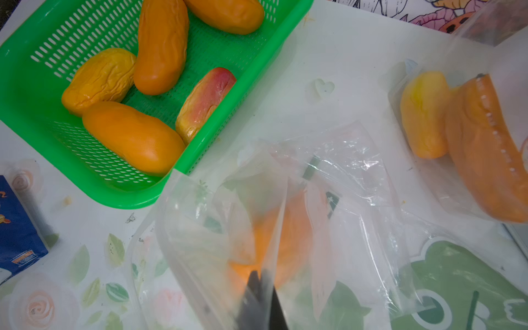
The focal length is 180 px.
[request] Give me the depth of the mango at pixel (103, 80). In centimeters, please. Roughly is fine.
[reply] 26 cm
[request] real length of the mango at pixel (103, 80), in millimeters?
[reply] 110 mm
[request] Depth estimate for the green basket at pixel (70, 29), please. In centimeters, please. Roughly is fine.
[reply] 25 cm
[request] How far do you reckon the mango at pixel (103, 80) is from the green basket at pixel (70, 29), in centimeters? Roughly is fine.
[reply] 7 cm
